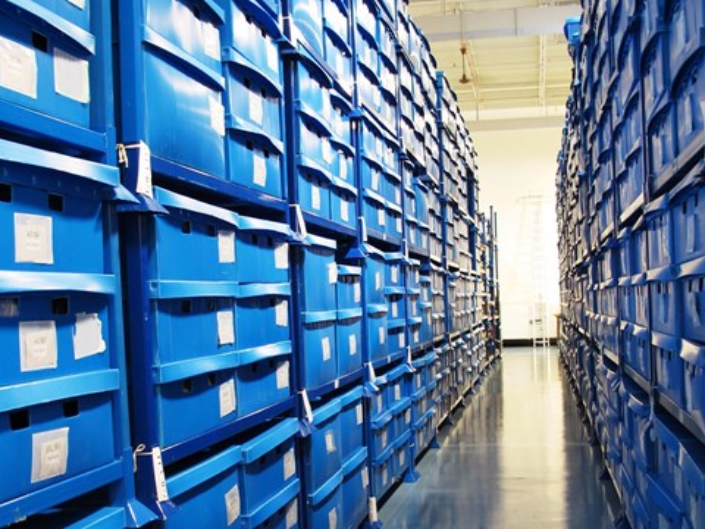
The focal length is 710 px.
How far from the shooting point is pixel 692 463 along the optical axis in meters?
2.20

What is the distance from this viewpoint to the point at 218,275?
2.29 m

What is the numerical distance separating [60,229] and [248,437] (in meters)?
1.45

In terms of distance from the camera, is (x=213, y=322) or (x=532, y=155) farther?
(x=532, y=155)

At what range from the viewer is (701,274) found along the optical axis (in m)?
2.10

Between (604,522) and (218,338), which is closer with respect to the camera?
(218,338)

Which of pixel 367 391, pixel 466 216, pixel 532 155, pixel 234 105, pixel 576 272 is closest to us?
pixel 234 105

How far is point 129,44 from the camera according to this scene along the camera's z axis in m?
1.87

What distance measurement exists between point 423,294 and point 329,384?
10.0 feet

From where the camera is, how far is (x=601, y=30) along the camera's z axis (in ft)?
14.1

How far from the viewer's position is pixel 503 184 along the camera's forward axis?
17508 millimetres

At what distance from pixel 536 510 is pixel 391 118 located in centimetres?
294

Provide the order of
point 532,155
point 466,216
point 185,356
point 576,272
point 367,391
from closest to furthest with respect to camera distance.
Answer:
point 185,356 < point 367,391 < point 576,272 < point 466,216 < point 532,155

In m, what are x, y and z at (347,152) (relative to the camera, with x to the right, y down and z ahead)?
(-0.03, -0.65, 4.12)

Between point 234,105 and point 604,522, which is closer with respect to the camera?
point 234,105

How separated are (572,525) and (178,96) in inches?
133

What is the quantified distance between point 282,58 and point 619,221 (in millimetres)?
2139

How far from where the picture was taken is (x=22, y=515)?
142 centimetres

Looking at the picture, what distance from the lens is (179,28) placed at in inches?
83.0

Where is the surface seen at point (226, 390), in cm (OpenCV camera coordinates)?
(-42, 42, 236)

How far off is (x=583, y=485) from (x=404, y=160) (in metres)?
2.79

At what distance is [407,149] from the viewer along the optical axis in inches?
233

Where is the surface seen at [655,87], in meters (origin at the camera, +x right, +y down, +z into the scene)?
(1.14, -0.67, 2.71)
